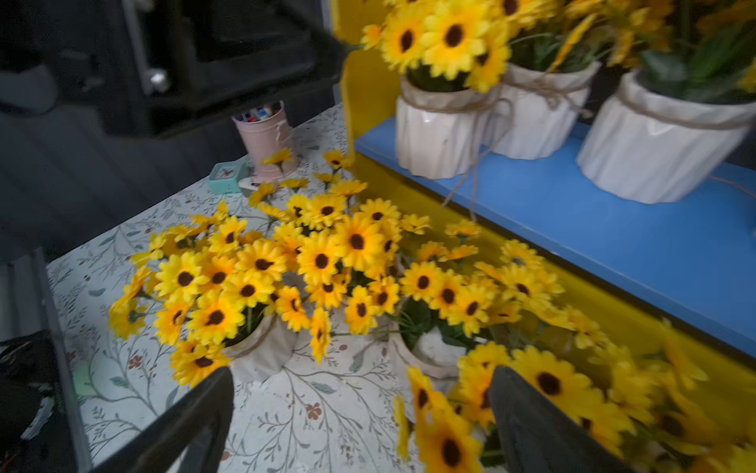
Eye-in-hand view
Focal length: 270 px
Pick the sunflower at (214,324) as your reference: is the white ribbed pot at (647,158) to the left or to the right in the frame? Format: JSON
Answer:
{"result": "right"}
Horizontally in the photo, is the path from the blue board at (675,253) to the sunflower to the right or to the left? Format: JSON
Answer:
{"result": "left"}
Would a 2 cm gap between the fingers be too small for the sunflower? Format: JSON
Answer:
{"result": true}
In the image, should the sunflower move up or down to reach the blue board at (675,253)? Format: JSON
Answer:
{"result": "up"}
